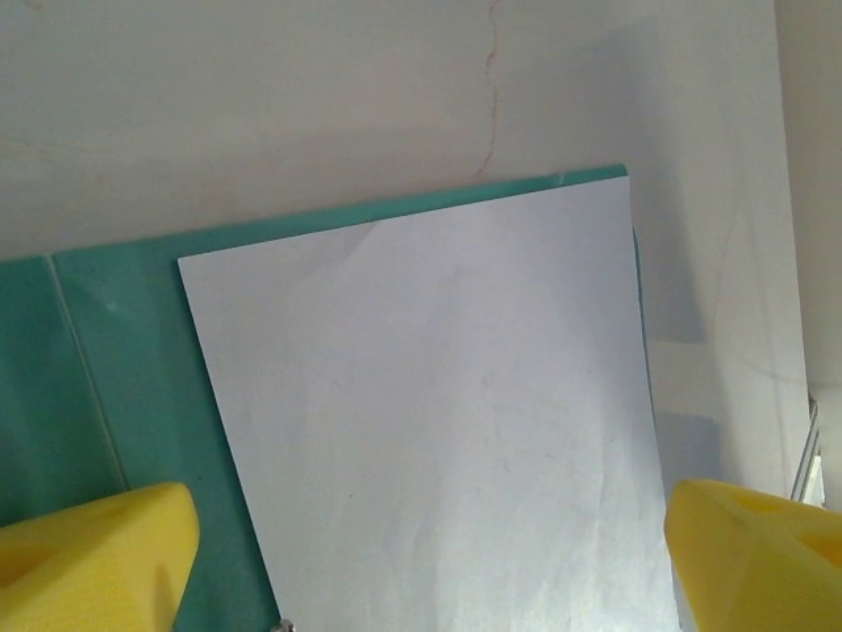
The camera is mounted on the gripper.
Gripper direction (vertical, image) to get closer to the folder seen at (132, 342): up.
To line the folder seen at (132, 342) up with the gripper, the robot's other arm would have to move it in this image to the right.
